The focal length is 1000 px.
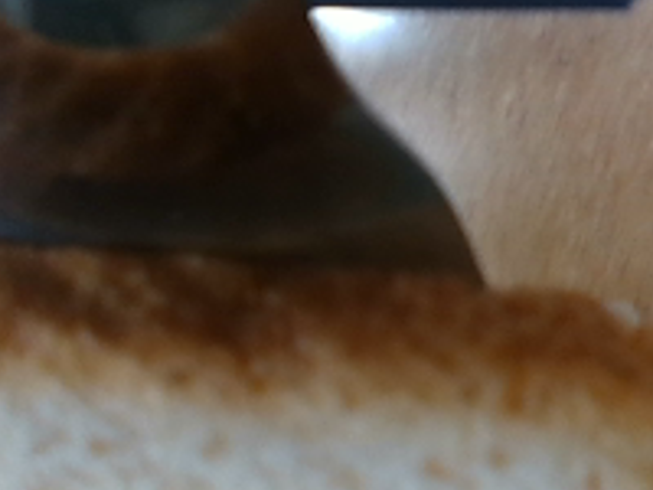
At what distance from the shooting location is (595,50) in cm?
22.0

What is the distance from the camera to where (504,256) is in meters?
0.230

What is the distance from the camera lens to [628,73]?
21.9 centimetres

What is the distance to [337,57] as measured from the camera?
0.235 metres

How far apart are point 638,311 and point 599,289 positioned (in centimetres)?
1.0

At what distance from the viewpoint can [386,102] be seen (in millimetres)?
233

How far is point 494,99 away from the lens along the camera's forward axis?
0.227 metres

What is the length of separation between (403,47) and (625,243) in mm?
68

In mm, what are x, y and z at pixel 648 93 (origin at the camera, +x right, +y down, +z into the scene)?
(72, -34, 219)

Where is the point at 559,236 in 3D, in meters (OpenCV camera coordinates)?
(0.054, -0.002, 0.227)

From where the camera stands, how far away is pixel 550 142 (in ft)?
0.738

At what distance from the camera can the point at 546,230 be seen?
227 millimetres

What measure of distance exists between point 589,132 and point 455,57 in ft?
0.116

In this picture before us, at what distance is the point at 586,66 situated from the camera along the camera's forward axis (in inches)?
8.71

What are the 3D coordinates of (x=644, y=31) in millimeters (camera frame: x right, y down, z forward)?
(71, -48, 217)

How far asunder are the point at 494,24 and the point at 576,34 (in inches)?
0.73
